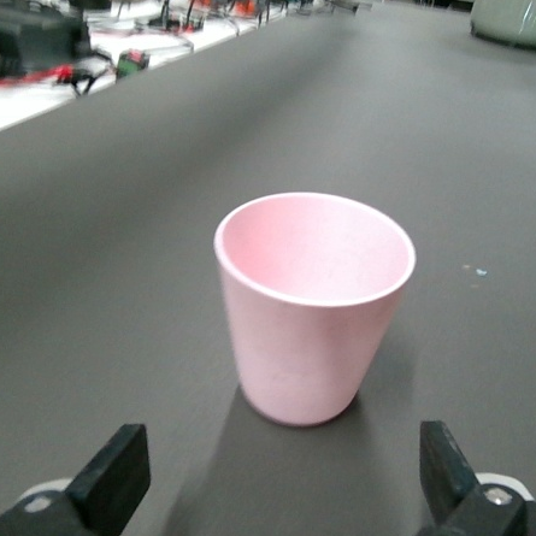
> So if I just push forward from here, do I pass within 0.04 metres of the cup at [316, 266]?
no
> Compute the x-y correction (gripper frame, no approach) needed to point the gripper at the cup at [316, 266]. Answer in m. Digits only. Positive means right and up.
[0.010, 0.062]
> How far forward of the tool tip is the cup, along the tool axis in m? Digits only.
0.061
